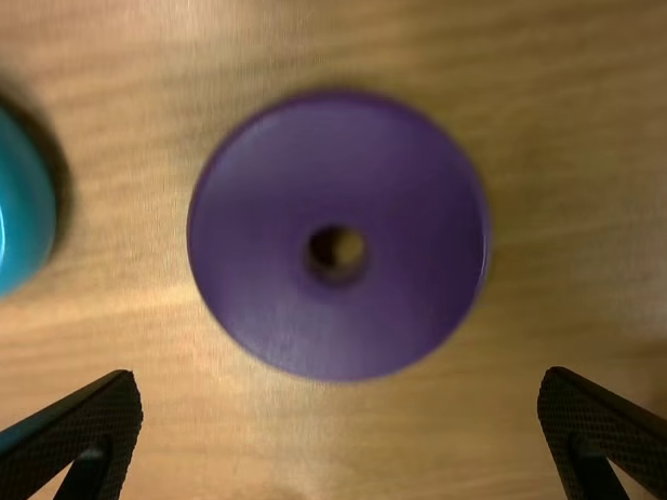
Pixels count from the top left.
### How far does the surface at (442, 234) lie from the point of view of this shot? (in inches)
3.9 inches

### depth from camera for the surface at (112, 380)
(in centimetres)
7.6 centimetres

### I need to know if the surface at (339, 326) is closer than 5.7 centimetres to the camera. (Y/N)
N

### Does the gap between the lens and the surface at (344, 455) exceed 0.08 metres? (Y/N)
Y

